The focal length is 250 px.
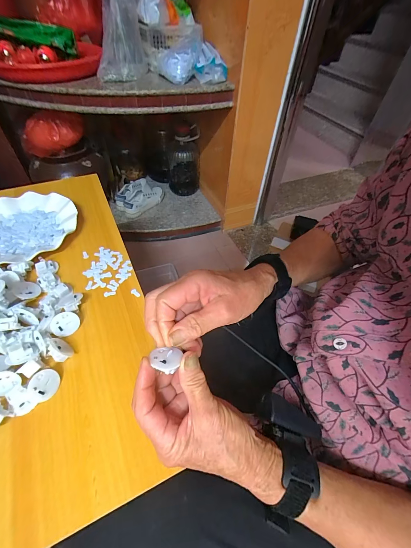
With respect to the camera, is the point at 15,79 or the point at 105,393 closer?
the point at 105,393

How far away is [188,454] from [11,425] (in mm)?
196

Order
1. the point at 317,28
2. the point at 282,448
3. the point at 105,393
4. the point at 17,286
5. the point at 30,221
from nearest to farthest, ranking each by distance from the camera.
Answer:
the point at 282,448 → the point at 105,393 → the point at 17,286 → the point at 30,221 → the point at 317,28

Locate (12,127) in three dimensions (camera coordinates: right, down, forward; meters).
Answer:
(-0.816, -0.621, 1.052)

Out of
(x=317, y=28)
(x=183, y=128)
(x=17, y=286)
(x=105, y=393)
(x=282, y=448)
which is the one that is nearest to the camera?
(x=282, y=448)

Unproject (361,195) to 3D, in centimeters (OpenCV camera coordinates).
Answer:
(20.5, -10.3, 32.6)

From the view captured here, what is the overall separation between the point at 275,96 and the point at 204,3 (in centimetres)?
33.9

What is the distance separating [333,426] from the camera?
0.921ft

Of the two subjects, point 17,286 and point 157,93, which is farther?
point 157,93

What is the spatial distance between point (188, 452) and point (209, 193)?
53.95 inches

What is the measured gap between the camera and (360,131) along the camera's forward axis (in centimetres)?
165.3

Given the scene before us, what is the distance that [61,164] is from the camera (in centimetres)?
100.3

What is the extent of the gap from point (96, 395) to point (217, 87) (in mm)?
911

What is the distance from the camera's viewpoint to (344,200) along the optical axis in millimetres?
1428

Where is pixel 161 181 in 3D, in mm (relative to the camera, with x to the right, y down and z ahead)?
(-250, -527, 1416)

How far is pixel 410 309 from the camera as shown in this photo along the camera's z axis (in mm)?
256

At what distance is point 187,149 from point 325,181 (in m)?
0.86

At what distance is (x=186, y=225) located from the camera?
1.17m

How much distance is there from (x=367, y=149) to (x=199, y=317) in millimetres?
1832

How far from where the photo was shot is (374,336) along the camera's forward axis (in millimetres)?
255

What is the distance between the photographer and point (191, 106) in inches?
31.59

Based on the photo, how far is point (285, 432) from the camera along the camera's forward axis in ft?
0.86

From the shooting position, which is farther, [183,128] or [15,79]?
[183,128]
